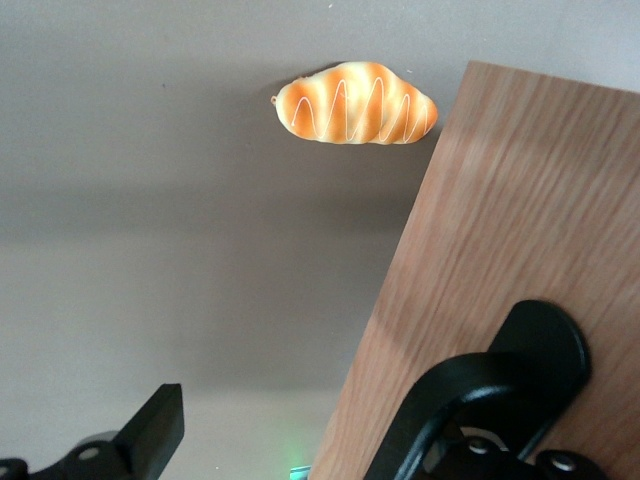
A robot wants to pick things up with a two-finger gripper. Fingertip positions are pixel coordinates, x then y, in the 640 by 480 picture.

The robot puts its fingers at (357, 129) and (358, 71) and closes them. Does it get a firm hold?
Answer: No

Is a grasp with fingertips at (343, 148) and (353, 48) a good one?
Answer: Yes

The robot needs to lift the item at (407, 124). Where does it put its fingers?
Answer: [[351, 150], [364, 46]]

